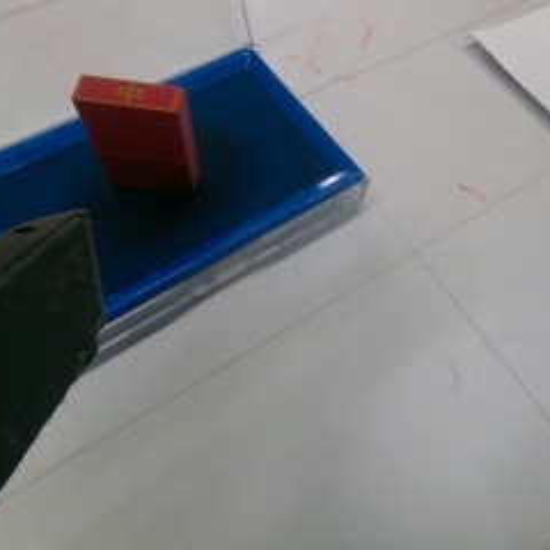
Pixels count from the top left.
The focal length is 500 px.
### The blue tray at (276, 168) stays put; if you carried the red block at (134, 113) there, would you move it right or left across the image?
right

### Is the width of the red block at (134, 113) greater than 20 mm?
yep

